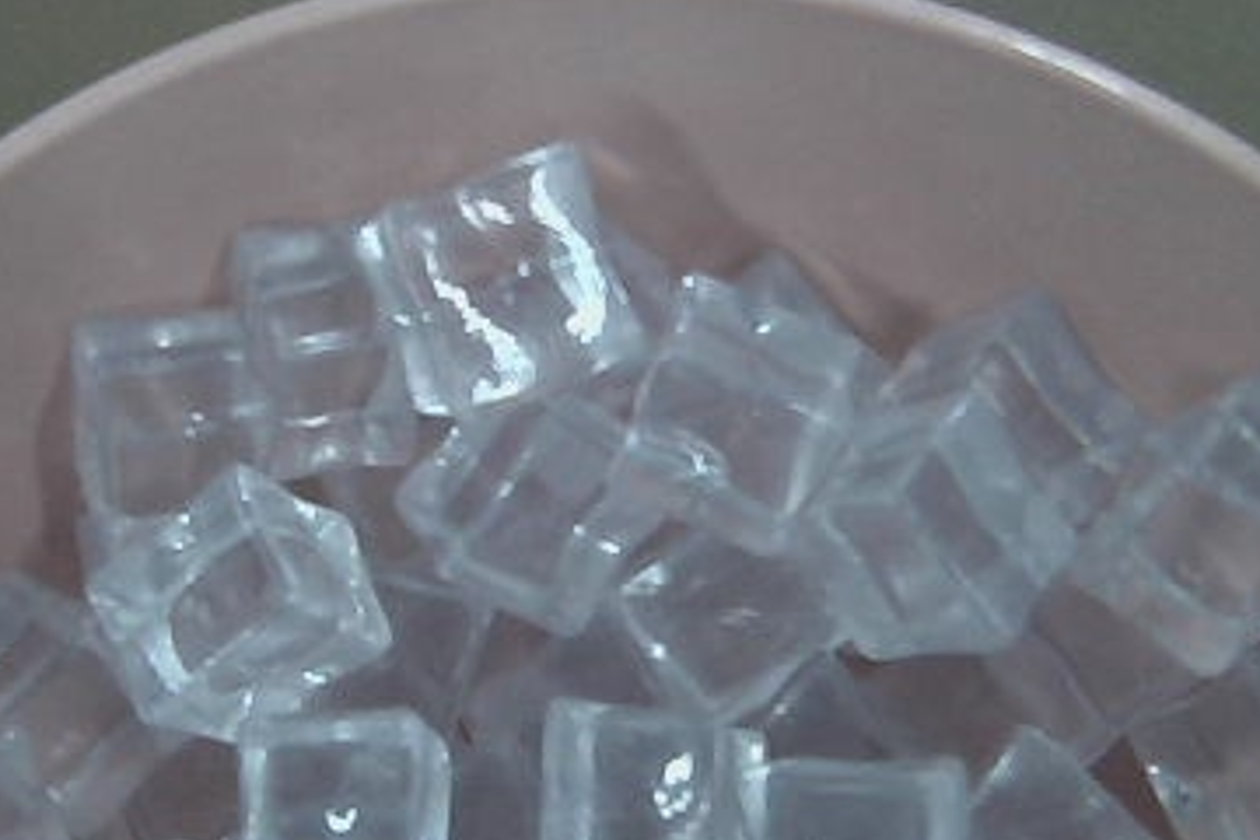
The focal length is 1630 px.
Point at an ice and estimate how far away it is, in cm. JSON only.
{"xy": [344, 838], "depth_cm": 17.4}
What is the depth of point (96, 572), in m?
0.185
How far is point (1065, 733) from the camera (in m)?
0.187
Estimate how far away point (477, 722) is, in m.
0.185
